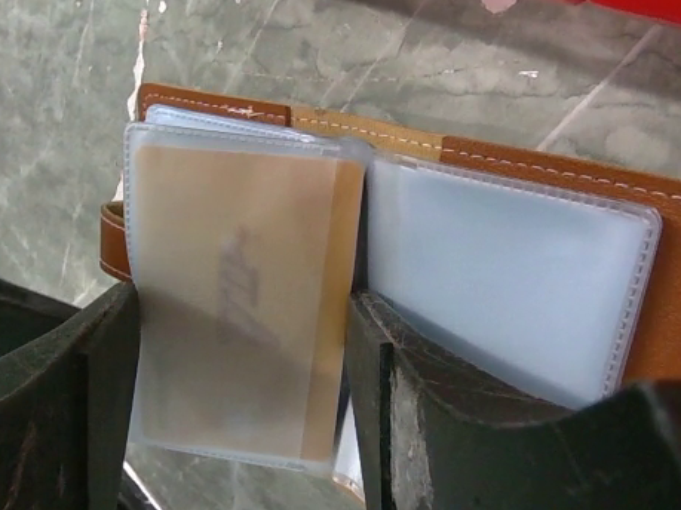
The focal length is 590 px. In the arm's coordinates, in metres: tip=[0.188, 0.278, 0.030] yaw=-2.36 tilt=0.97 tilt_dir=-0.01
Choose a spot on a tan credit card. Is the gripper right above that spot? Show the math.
Tan credit card: at (236, 307)
Going straight down, the gripper lands at: (258, 292)
Offset right in the picture ≈ -0.001 m
Offset up in the picture ≈ -0.003 m
Picture right, in the arm's axes = (cos(yaw), sin(yaw)) = (cos(-2.36), sin(-2.36)) = (-0.710, -0.704)
Picture up, in the arm's axes = (-sin(yaw), cos(yaw)) = (0.704, -0.710)
Move = offset right · picture right + offset up · picture up = -0.001 · (-0.710, -0.704) + (-0.003) · (0.704, -0.710) = (-0.001, 0.003) m
Goal = tip + move = (0.188, 0.278) + (-0.001, 0.003) = (0.187, 0.281) m
Distance to move = √((-0.001)² + 0.003²) = 0.003 m
Lined up (within 0.02 m)? 0.003 < 0.02, so yes
